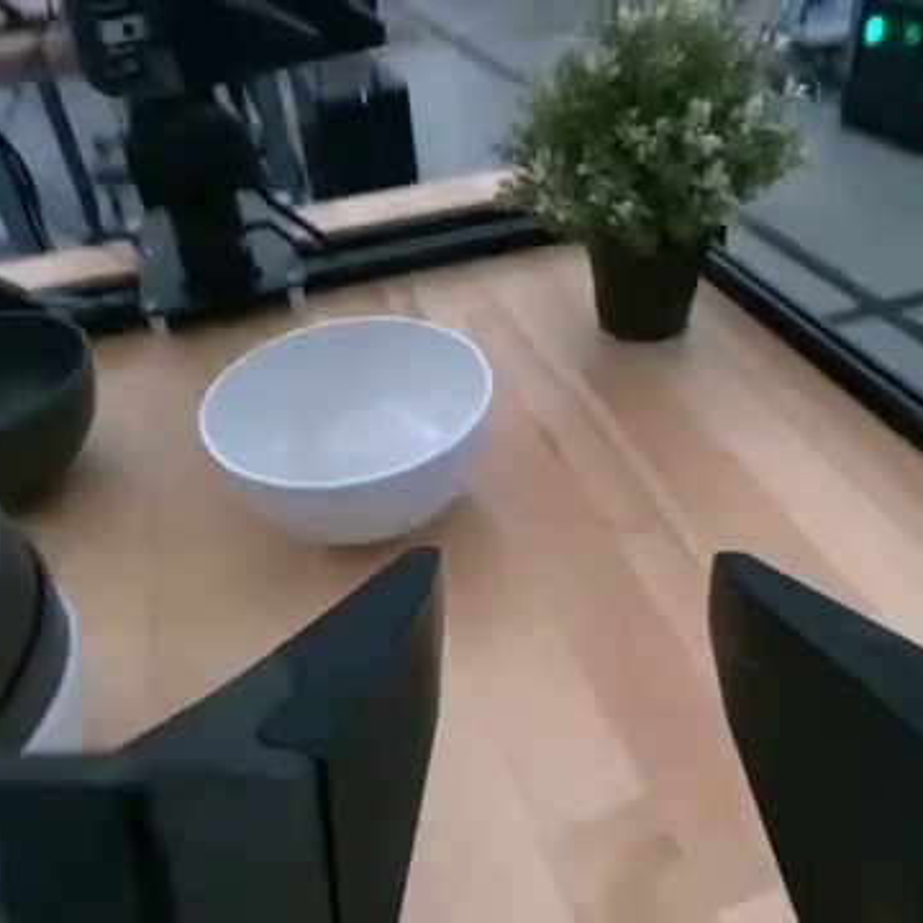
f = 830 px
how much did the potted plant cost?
i can't tell what it cost from a photo.

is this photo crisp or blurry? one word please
blurry

if the hand moves 840 mm straight ahead, does it still fall short of the glossy white bowl at (344, 421)
True or false?
false

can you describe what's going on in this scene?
two dark gripper fingers reach over a light wooden tabletop with a white bowl in front of them. there's a dark bowl at the left edge and a leafy plant in a black pot near the back corner. some black equipment is mounted at the back of the table, with a grey floor beyond it.

pointing at the small green potted plant at (660, 155): required horizontal and vertical move
To aim the arm at the small green potted plant at (660, 155), jog it 87 mm to the right and 52 mm up.

